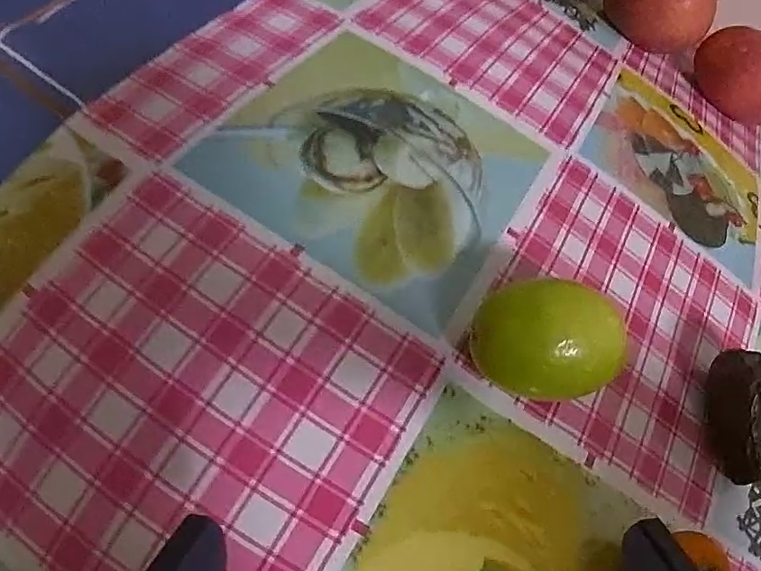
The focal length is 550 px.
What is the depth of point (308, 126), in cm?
19.5
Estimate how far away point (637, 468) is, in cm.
18.8
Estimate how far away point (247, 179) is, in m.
0.18
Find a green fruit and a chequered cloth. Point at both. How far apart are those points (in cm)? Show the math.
Green fruit: at (543, 339), depth ≈ 15.6 cm
Chequered cloth: at (492, 38), depth ≈ 24.7 cm
Offset in the image plane ≈ 16.0 cm
Depth offset = 24.7 - 15.6 = 9.1 cm
Total distance = sqrt(offset in the image plane^2 + depth offset^2) = sqrt(16.0^2 + 9.1^2) = 18.4 cm
